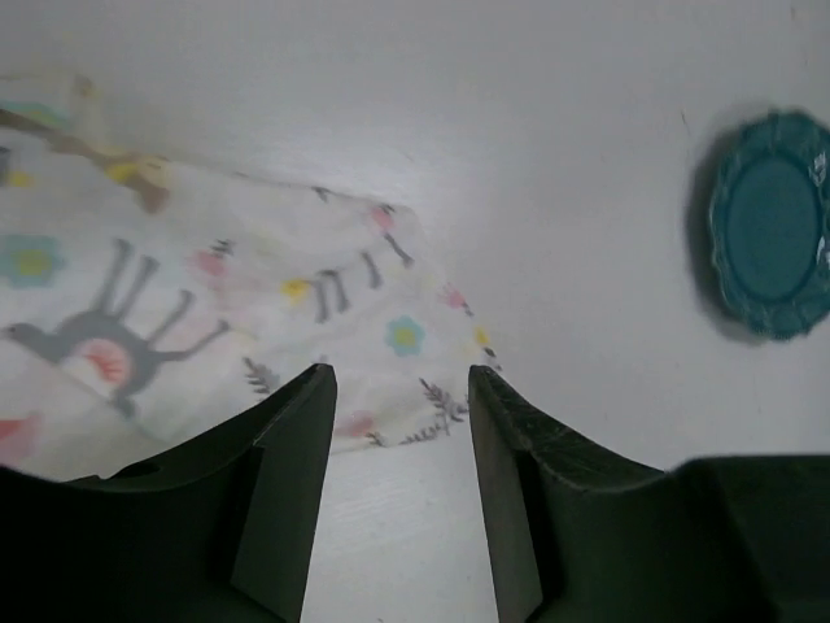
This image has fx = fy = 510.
### For alignment with the cloth at pixel [171, 291], what lateral step should the arm take? Reply in plain English.
4.9 in to the left or so.

### What is the projected distance from the fingertips to the cloth at pixel [171, 291] along the approach direction? Reply in plain English.
About 3.9 in, forward only.

